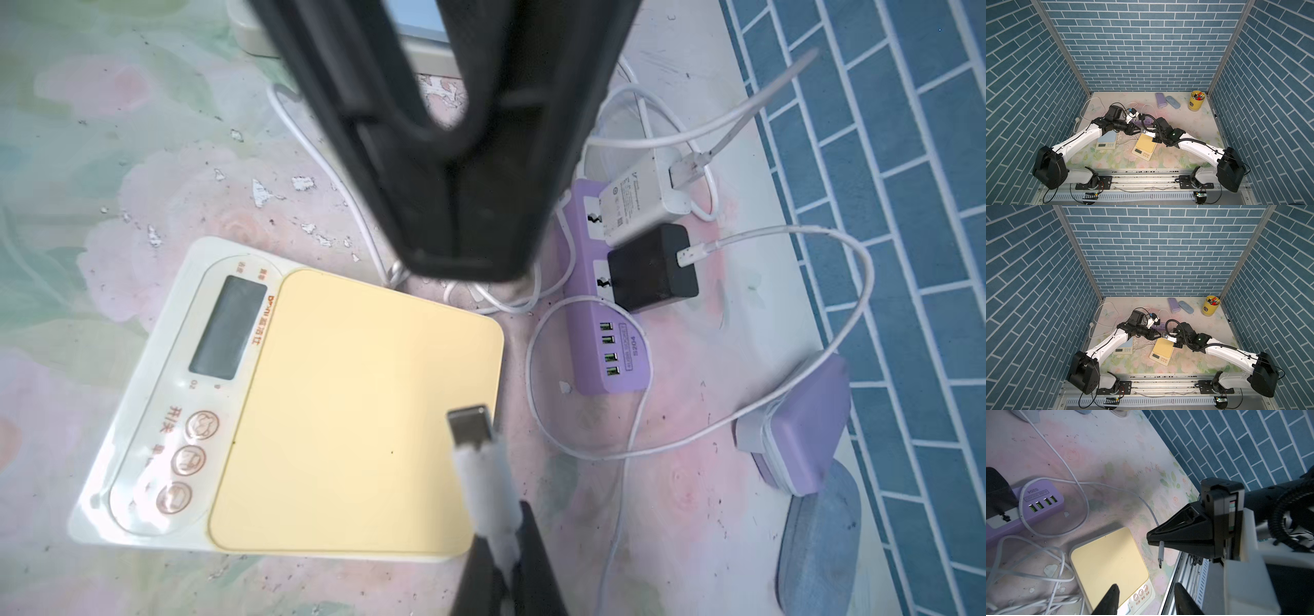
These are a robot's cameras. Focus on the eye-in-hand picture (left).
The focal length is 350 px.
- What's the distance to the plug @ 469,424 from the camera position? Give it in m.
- Roughly 0.084 m from the viewpoint.
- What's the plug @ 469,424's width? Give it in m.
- Roughly 0.012 m.
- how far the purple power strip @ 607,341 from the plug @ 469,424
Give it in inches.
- Best guess: 8.0 in.
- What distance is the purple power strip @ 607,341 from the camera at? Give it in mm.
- Approximately 266 mm.
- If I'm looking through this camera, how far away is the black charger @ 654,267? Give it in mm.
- Estimated at 236 mm.
